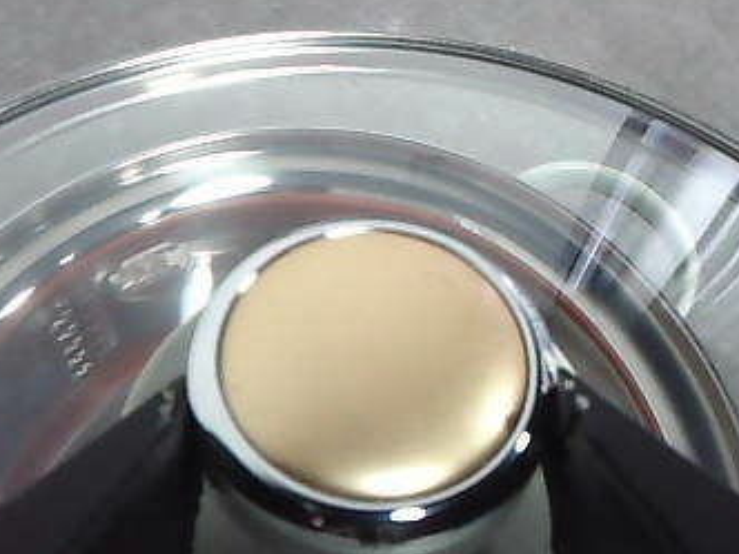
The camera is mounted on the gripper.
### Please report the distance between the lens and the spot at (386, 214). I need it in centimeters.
Approx. 21.5 cm.

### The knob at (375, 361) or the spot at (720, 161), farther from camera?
The spot at (720, 161).

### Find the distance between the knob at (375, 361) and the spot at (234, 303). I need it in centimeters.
Approx. 1.9 cm.

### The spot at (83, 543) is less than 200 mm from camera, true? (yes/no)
Yes.

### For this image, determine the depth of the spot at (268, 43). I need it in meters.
Approx. 0.223 m.

